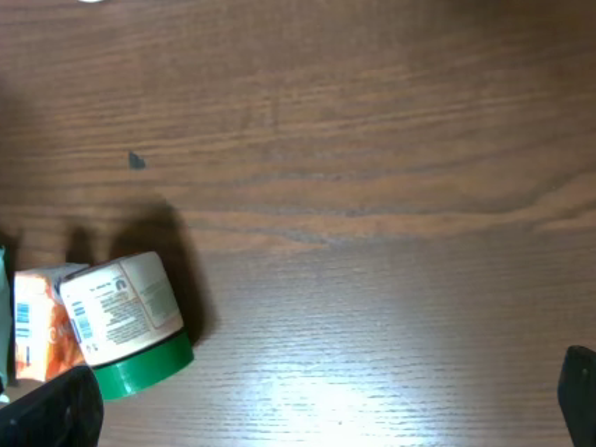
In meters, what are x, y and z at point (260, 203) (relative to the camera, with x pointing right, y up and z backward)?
(-0.027, 0.015, -0.330)

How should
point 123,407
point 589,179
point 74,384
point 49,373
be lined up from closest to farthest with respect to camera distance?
point 74,384, point 589,179, point 49,373, point 123,407

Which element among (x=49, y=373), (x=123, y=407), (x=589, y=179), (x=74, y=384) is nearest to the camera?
(x=74, y=384)

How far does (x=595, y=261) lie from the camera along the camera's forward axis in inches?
11.22

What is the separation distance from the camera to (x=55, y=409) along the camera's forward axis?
0.082 metres

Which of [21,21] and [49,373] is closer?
[49,373]

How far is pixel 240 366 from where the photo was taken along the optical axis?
338 millimetres

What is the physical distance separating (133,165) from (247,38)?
12.7 cm

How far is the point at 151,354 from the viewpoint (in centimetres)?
28.9

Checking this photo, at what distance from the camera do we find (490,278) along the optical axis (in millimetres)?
299

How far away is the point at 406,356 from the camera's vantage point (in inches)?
12.32

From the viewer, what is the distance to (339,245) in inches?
12.56

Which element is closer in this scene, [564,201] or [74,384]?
[74,384]

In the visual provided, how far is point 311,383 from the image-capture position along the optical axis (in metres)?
0.328

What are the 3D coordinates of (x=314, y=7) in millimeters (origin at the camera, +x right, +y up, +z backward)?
(12, 150, -316)

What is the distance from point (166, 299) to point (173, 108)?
140 mm

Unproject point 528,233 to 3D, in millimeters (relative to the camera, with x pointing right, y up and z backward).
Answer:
(153, -7, -293)

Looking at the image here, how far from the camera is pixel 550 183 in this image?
28.9 cm

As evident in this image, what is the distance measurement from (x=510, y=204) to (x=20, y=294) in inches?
13.21

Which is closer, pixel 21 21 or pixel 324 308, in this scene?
pixel 324 308

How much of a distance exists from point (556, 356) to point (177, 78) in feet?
1.079

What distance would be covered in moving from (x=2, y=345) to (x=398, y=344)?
305 mm

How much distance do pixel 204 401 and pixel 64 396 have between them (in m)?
0.282
